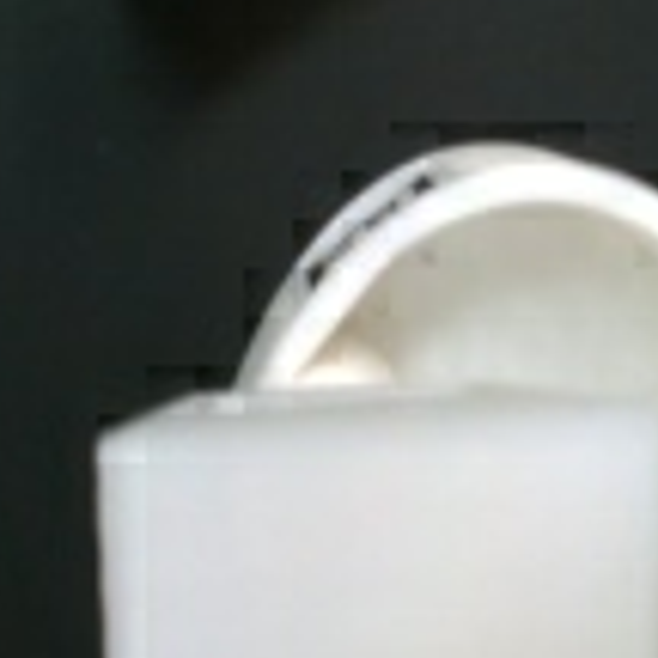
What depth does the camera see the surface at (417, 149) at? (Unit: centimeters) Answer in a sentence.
The estimated depth of the surface at (417, 149) from the camera is 15.8 cm.

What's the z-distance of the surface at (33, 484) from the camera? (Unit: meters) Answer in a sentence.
The surface at (33, 484) is at a depth of 0.158 m.

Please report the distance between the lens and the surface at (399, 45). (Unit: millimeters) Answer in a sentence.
In camera coordinates, the surface at (399, 45) has a depth of 156 mm.

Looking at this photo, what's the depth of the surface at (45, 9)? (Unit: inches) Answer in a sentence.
From the lens, the surface at (45, 9) is about 6.0 in away.

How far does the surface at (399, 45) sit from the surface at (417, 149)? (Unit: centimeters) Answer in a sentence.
Between the surface at (417, 149) and the surface at (399, 45), the distance is 1.0 cm.

